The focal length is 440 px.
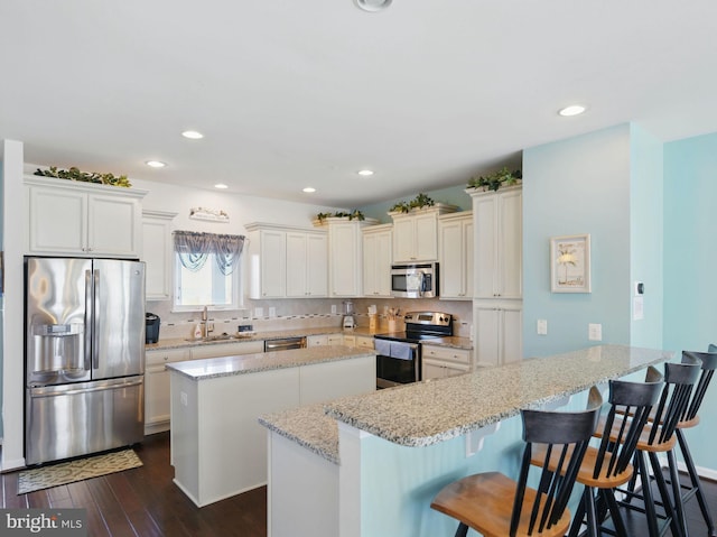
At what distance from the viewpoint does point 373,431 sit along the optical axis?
132cm

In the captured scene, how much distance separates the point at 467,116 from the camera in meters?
2.92

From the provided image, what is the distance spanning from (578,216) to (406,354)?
7.83ft

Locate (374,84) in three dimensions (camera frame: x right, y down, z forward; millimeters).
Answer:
(92, -1039, 2463)

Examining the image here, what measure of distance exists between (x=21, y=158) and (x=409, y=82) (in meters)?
3.13

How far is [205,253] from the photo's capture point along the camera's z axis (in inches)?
208

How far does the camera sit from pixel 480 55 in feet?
7.04

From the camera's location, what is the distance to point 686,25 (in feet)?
6.23

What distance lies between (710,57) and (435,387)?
2142mm

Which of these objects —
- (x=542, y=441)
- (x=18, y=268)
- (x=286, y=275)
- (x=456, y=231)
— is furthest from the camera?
(x=286, y=275)

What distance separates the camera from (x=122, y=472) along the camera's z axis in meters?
3.42

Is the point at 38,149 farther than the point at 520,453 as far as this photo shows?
Yes

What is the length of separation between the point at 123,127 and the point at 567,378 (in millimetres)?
3229

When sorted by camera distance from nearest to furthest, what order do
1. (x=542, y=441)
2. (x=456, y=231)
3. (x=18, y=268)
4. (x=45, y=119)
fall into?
(x=542, y=441) < (x=45, y=119) < (x=18, y=268) < (x=456, y=231)

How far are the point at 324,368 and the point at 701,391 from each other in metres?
2.46

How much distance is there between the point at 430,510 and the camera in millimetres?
1698

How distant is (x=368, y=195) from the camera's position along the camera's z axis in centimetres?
561

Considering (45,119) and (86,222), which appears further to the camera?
(86,222)

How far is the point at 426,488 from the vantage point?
168 cm

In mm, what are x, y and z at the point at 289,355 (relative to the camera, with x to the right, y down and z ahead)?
(-574, 729, 3631)

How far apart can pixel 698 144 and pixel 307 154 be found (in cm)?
311

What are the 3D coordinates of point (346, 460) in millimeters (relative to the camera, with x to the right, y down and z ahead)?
(-39, 643, 1462)

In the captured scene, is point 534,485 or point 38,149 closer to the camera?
point 534,485
